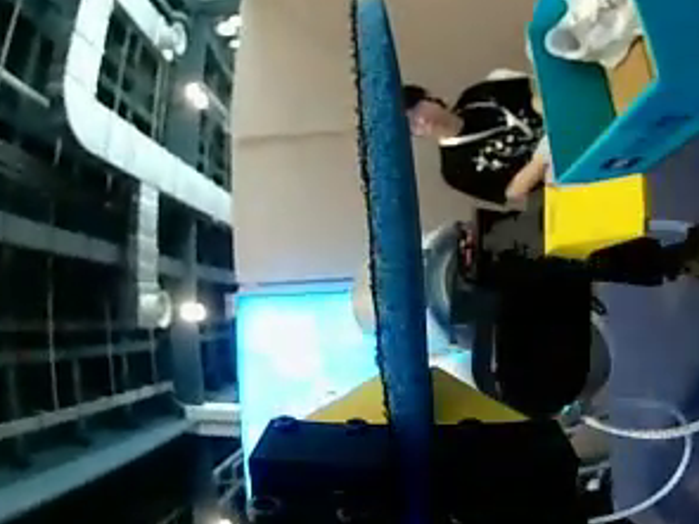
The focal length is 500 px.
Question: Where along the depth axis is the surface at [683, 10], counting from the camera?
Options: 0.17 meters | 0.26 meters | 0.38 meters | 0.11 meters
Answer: 0.38 meters

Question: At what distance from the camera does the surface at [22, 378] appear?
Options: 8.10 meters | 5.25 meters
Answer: 5.25 meters

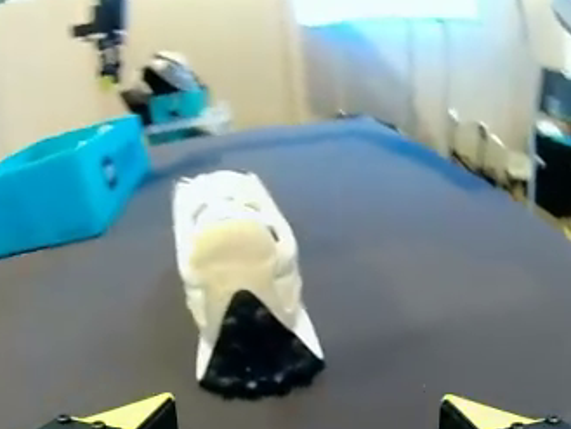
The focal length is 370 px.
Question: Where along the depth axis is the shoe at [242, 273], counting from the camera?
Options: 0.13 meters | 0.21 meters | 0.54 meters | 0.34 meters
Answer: 0.21 meters

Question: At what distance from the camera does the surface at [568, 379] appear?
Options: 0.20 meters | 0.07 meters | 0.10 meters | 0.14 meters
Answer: 0.20 meters

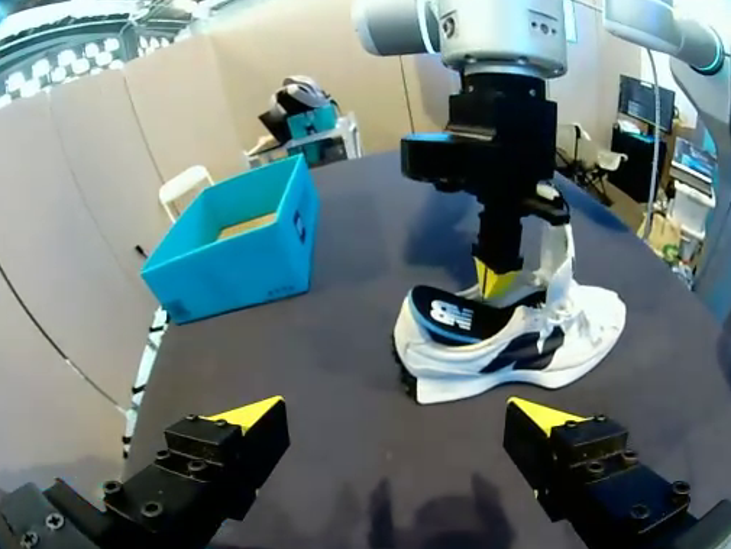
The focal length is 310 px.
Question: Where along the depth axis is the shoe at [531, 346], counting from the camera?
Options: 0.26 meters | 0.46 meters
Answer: 0.26 meters

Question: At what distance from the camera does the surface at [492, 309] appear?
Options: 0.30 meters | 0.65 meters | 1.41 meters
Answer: 0.30 meters

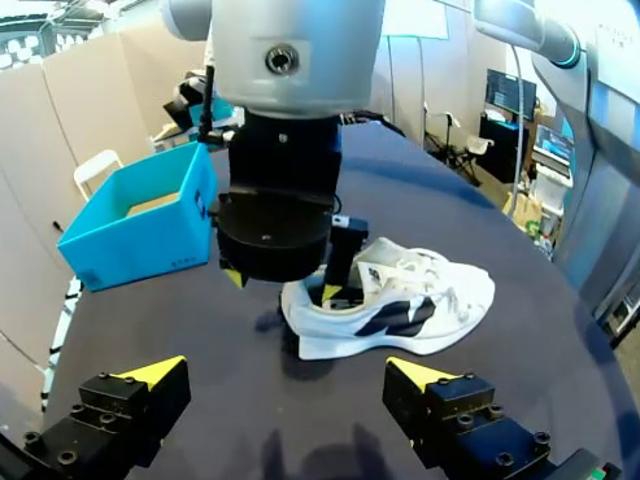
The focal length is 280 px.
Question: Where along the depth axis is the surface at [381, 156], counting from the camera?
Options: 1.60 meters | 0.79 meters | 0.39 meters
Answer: 0.79 meters

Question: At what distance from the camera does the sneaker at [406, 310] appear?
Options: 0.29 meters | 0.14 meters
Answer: 0.29 meters

